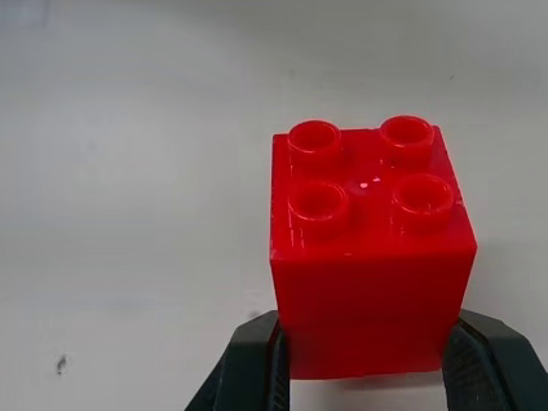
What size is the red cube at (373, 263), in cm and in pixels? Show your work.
True size ≈ 4.4 cm
Edges: (367, 129), (378, 373)
Size in pixels = √((378 - 367)² + (373 - 129)²) = 244 px
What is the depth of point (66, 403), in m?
0.11
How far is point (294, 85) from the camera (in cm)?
16.1
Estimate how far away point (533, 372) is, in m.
0.07
